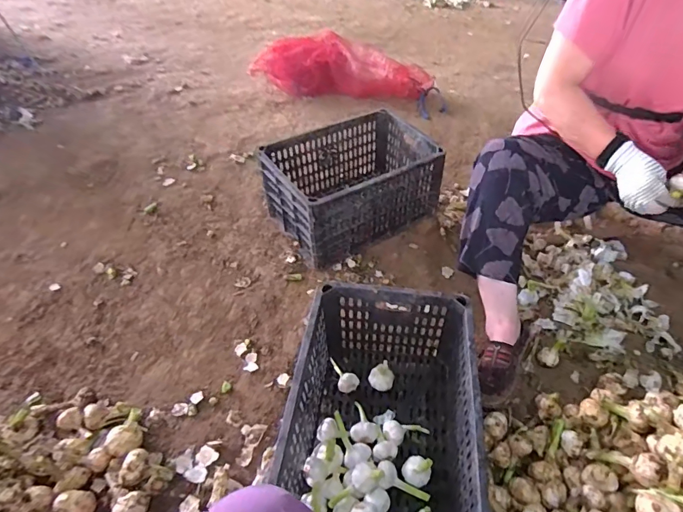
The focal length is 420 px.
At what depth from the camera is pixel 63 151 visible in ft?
4.902

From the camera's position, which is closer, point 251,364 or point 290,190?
point 251,364

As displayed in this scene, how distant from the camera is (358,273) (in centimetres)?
112.1

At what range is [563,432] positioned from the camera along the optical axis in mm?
717

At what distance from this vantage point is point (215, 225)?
50.28 inches

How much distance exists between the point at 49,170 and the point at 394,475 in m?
1.381

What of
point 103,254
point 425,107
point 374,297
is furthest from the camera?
point 425,107

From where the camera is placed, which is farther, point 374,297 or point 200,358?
point 200,358

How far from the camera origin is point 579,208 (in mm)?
944

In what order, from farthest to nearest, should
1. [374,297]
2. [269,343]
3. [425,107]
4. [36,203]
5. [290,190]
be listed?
[425,107]
[36,203]
[290,190]
[269,343]
[374,297]

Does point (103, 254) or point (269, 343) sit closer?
point (269, 343)

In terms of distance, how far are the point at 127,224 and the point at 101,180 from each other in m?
0.234

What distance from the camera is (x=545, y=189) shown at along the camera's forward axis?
2.899 feet

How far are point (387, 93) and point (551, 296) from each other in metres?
1.122

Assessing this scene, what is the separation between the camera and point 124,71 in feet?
6.433

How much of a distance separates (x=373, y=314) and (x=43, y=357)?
0.730m

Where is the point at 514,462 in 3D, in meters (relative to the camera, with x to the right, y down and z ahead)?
(0.338, 0.404, 0.751)

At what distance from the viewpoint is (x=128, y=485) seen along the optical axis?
2.404 feet

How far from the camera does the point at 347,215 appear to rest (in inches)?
42.34

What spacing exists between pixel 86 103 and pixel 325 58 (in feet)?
2.993

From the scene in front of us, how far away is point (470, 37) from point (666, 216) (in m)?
1.806

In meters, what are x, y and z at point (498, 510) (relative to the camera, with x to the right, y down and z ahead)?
(0.268, 0.434, 0.652)

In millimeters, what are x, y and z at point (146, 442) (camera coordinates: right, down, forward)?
(-366, 359, 819)
